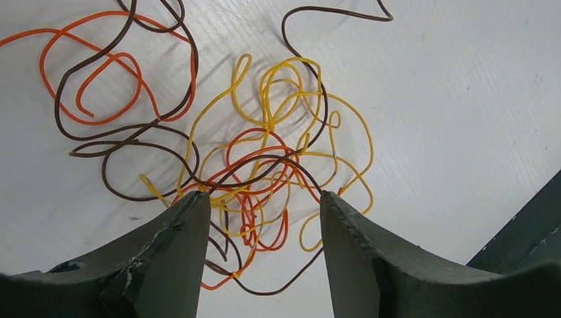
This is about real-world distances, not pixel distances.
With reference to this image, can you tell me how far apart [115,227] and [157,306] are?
0.484ft

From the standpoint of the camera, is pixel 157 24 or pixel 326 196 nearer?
pixel 326 196

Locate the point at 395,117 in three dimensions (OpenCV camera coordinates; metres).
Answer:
(0.083, -0.030, 0.264)

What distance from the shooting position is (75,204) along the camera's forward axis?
0.646ft

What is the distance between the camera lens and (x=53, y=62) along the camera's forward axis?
0.559 feet

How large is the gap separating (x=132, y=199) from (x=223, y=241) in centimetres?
6.6

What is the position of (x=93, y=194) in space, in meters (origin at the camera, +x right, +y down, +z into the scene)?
(-0.106, 0.020, 0.199)

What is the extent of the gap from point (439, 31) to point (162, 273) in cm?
24.9

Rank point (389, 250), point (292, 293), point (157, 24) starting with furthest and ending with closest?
point (292, 293)
point (157, 24)
point (389, 250)

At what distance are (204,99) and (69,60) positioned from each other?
0.231ft

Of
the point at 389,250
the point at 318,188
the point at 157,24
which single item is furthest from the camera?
the point at 318,188

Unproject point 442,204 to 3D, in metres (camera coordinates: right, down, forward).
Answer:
(0.140, 0.040, 0.316)

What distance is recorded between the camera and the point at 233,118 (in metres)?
0.216

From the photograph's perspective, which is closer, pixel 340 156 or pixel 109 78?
pixel 109 78

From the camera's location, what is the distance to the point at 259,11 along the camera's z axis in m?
0.201

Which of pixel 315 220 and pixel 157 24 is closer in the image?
pixel 157 24

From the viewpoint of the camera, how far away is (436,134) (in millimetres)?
285

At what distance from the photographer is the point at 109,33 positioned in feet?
0.576

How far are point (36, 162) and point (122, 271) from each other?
0.496ft

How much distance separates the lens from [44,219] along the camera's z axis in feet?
0.632

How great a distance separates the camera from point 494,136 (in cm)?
31.3

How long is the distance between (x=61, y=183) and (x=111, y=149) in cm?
3.2

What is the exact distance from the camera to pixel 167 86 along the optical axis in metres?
0.195
